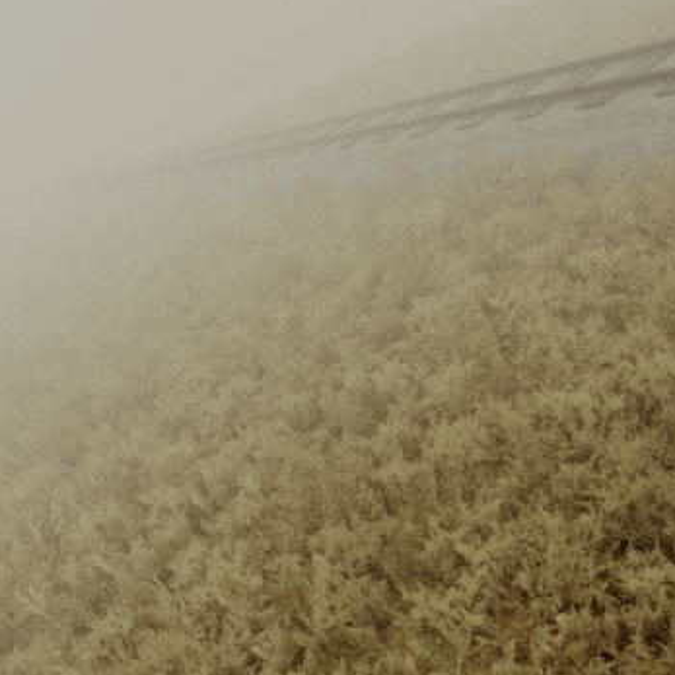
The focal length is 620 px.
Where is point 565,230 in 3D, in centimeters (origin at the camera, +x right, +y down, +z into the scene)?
(272, -124, 813)

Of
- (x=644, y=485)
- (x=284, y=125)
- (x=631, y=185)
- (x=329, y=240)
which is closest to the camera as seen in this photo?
(x=644, y=485)

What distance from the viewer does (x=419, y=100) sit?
616 inches

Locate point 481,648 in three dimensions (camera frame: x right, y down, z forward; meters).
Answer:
(0.94, 2.08, 4.03)

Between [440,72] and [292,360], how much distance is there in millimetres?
16125

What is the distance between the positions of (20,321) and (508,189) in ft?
39.7

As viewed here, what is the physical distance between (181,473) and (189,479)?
107 millimetres

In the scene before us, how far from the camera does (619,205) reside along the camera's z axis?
7936mm

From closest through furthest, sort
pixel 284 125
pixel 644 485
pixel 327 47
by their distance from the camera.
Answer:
pixel 644 485 < pixel 284 125 < pixel 327 47

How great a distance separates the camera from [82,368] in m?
10.6

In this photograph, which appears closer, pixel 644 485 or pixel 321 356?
pixel 644 485

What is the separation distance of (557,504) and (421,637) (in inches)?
57.4

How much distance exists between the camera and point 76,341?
471 inches

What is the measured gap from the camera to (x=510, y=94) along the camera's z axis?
13.2 meters

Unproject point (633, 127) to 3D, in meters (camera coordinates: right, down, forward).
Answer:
(4.09, -2.88, 9.66)

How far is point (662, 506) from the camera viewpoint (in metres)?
4.46

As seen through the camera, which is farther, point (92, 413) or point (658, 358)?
point (92, 413)

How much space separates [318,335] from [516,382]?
261 cm

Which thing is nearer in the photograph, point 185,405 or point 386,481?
point 386,481

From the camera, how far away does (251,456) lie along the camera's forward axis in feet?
22.4

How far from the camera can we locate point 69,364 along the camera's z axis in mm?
10898

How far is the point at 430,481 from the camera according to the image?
5.22 m
